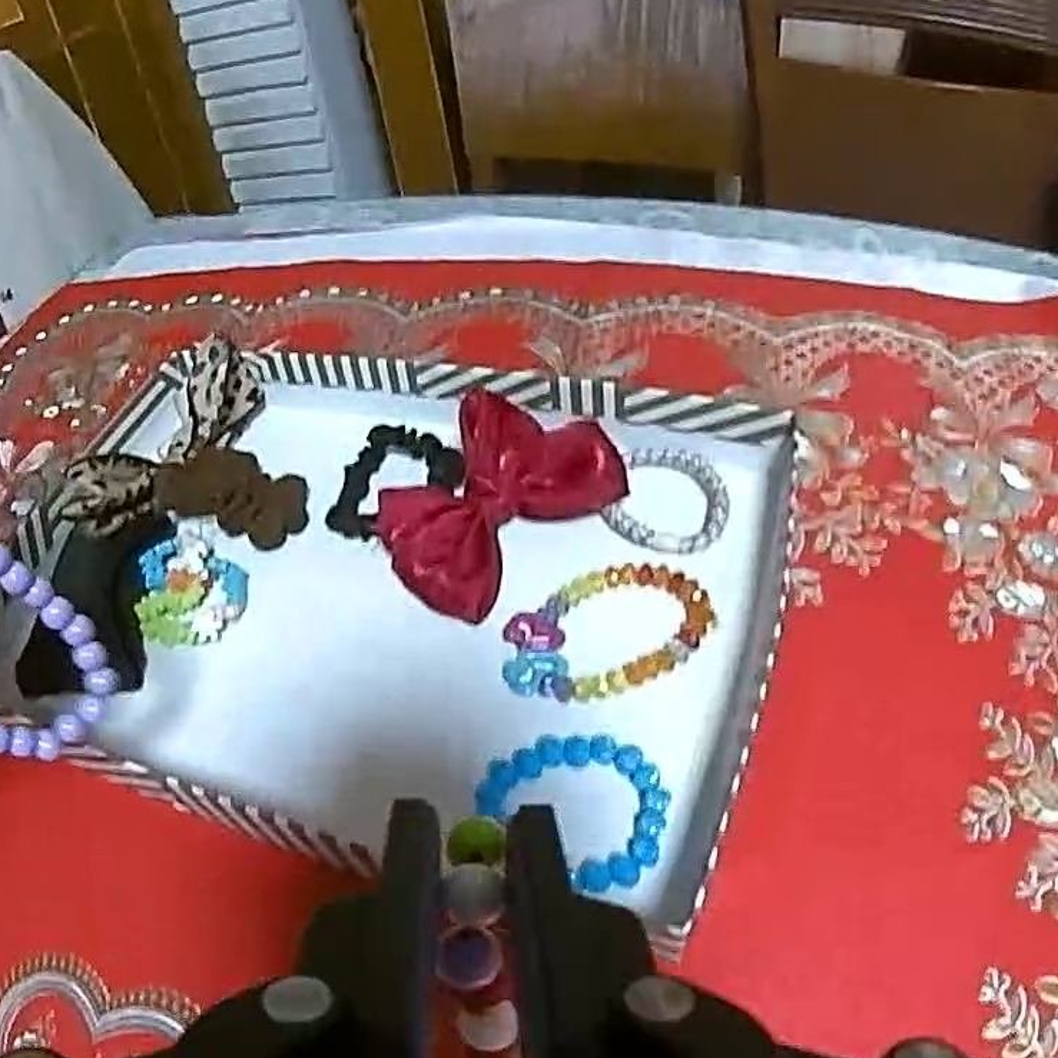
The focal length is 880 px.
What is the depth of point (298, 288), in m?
0.553
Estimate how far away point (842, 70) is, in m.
0.689
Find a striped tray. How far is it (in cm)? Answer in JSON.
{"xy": [341, 699], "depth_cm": 33.4}
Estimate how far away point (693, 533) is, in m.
0.357
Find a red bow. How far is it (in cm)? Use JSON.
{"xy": [533, 473], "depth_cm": 37.1}
